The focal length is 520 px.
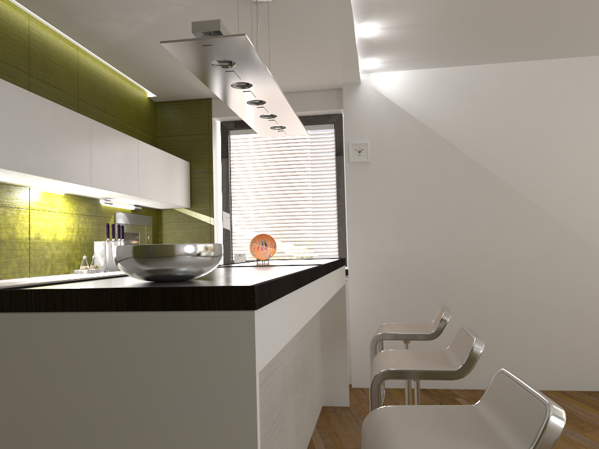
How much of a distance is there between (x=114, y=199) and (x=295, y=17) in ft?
6.30

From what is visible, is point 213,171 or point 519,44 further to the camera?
point 213,171

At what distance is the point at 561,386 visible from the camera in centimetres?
424

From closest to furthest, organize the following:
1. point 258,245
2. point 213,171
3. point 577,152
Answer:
point 258,245, point 577,152, point 213,171

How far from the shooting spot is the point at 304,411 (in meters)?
3.10

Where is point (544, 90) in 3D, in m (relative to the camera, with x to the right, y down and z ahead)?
(2.06, -1.13, 4.36)

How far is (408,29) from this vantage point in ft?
12.1

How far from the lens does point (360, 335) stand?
451 cm

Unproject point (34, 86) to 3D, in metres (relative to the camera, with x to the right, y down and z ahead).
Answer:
(-1.65, -0.86, 3.23)

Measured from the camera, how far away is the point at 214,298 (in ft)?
3.78

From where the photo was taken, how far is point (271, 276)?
5.32 feet

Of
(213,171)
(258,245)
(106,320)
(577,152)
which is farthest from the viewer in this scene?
(213,171)

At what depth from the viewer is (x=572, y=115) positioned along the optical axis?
432 centimetres

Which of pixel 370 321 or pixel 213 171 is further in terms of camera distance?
pixel 213 171

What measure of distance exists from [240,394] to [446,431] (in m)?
0.55

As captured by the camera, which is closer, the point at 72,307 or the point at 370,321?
the point at 72,307

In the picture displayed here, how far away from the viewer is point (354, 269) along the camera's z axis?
4.54m

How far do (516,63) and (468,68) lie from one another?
39 centimetres

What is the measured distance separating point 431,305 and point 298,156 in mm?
1850

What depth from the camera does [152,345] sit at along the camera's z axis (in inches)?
46.1

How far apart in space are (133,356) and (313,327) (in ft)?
8.27

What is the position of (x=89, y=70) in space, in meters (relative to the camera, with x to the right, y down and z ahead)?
(-1.56, -1.14, 3.85)

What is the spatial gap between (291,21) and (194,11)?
0.61 metres
